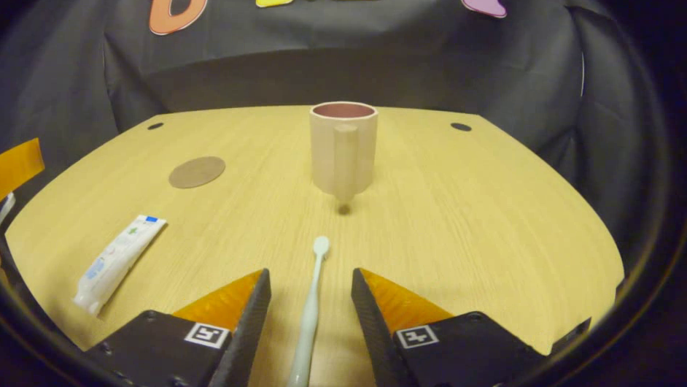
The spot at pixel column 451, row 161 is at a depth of 36.6 centimetres.
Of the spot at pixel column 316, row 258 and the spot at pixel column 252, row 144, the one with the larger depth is the spot at pixel column 252, row 144.
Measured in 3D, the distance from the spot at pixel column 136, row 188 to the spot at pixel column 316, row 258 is 31.8 centimetres.
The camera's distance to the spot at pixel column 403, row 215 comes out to 25.5 centimetres.
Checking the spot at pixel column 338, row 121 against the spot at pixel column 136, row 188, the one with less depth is the spot at pixel column 338, row 121.
